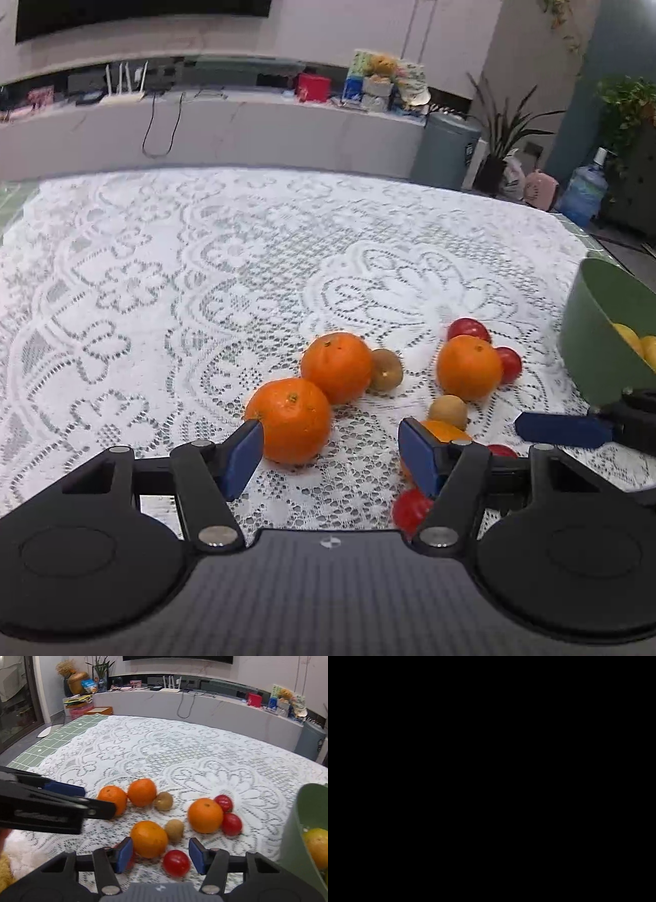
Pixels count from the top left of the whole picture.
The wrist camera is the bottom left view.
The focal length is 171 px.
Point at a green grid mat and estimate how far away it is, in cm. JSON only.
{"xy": [57, 740], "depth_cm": 46.3}
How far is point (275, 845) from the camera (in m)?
0.200
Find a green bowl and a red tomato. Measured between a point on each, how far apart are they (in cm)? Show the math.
Green bowl: at (293, 841), depth ≈ 13.2 cm
Red tomato: at (176, 863), depth ≈ 17.3 cm
Offset in the image plane ≈ 12.2 cm
Depth offset = 17.3 − 13.2 = 4.1 cm
Distance = √(offset in the image plane² + depth offset²) = √(12.2² + 4.1²) = 12.9 cm
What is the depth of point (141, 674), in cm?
161.6
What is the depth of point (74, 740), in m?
0.447
